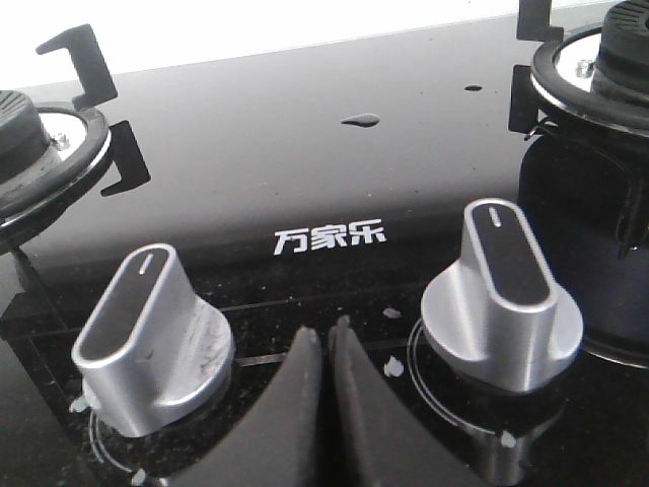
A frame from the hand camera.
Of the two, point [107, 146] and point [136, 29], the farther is point [136, 29].
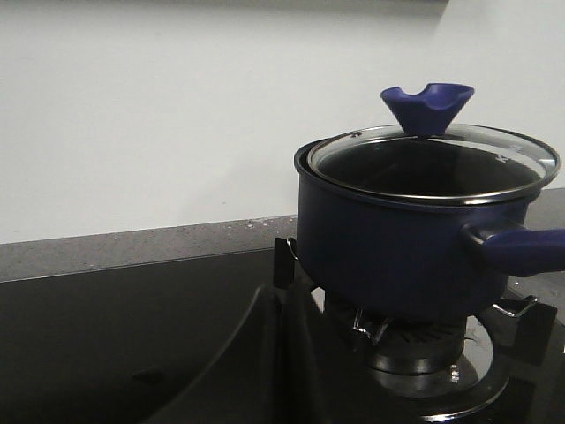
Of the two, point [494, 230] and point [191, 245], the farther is point [191, 245].
